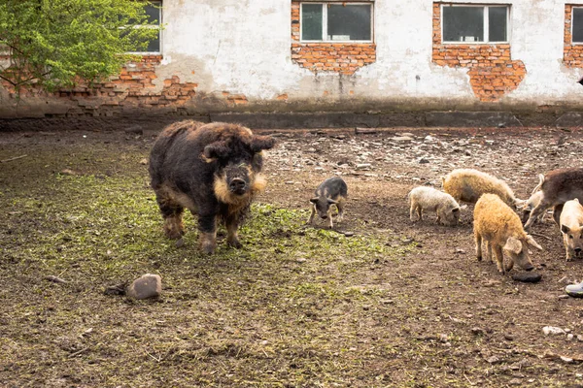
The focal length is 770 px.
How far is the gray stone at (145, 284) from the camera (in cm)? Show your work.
Edges: (126, 288), (161, 288)
Actual size ≈ 28.1 cm
Size in the image = 161 - 126 = 35 px
Distance from the camera = focal length * actual size / size in the image = 770 * 28.1 / 35 = 618.2 cm
